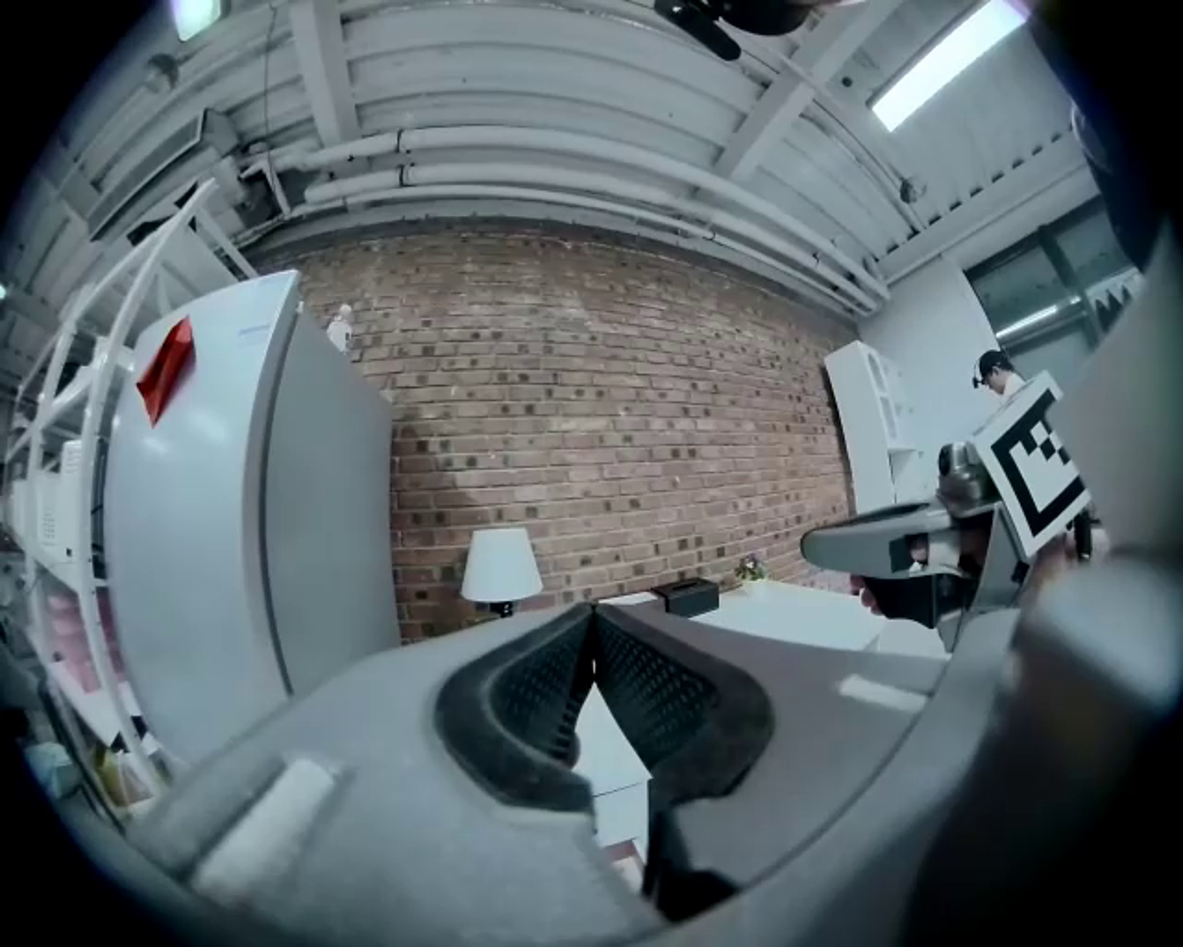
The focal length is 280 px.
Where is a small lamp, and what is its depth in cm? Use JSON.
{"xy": [503, 578], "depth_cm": 63.4}
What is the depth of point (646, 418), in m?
1.067
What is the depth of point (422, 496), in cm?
80.6
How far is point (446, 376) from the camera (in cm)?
88.2
